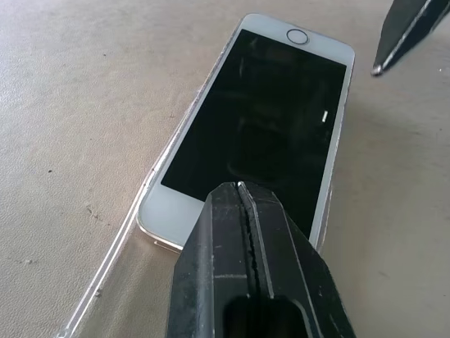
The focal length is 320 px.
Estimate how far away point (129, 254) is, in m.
0.10
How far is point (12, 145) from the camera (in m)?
0.12
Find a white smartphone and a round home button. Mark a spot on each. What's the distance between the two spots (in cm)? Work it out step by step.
White smartphone: pixel (261, 125), depth ≈ 12.7 cm
Round home button: pixel (297, 36), depth ≈ 15.5 cm
Gap in the image plane ≈ 5.2 cm
Depth gap = 15.5 - 12.7 = 2.8 cm
Straight-line distance = √(gap in the image plane² + depth gap²) = √(5.2² + 2.8²) = 5.9 cm
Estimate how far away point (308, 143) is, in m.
0.13
